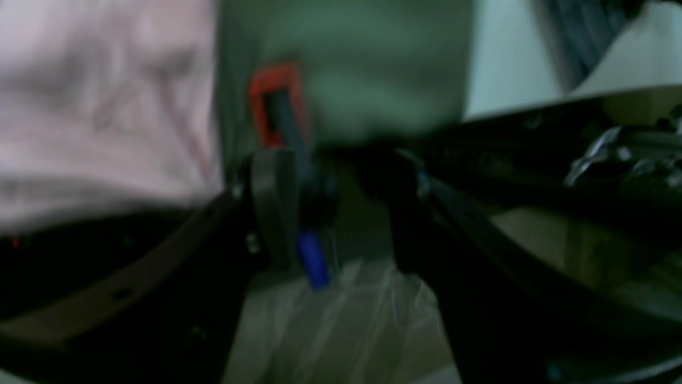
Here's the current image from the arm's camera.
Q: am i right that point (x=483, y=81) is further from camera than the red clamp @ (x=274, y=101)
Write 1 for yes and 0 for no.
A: 1
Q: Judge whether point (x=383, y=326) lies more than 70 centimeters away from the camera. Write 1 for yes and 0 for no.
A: 1
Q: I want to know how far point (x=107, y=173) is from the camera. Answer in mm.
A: It's roughly 148 millimeters from the lens.
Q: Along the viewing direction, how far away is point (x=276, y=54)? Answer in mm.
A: Depth: 170 millimeters.
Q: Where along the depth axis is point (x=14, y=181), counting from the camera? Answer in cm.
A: Maybe 13.8 centimeters.
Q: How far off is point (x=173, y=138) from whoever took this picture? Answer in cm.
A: 15.9 centimeters or so.
